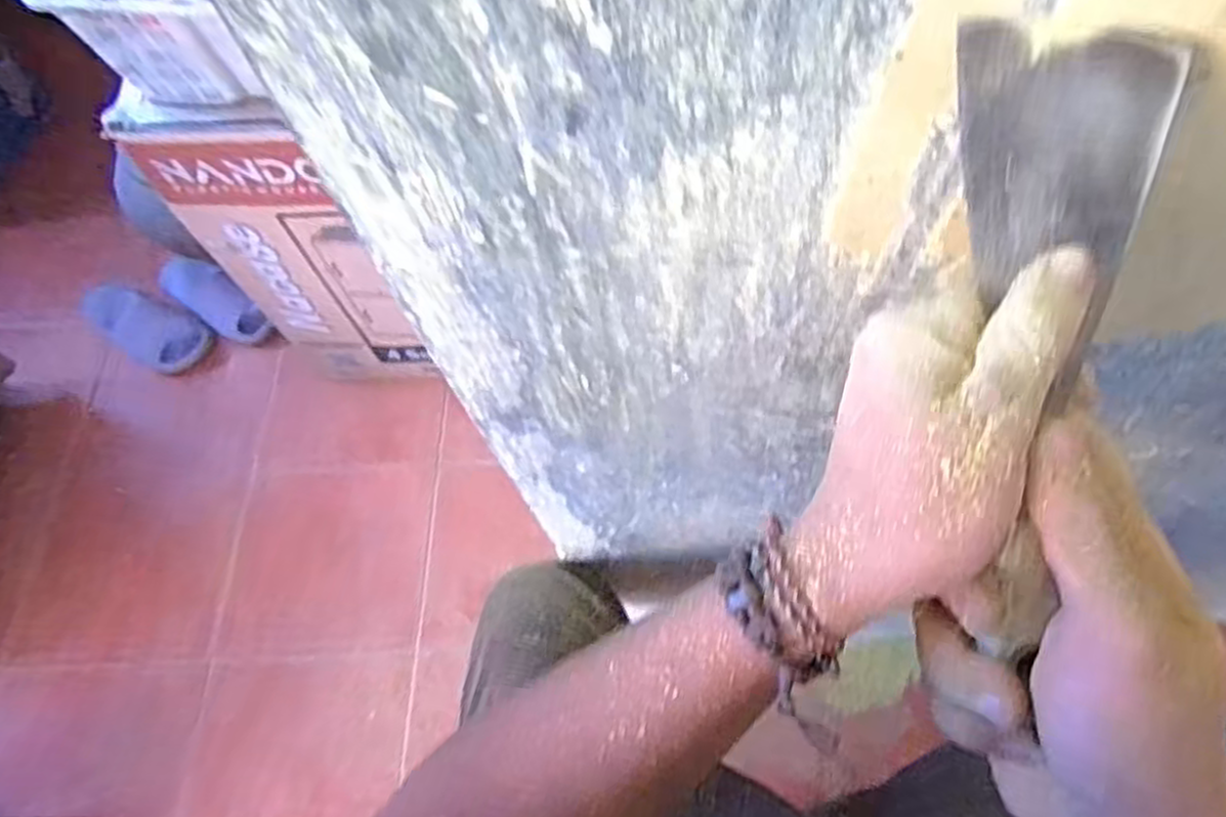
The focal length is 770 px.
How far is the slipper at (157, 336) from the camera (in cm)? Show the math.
Opposite edges: (83, 297), (208, 359)
True span across the line of sight ~ 24.3 cm
Span in the image = sqrt((208 - 83)**2 + (359 - 297)**2) = 140 px
Distance from the camera = focal length * true span / span in the image = 770 * 24.3 / 140 = 133.7 cm
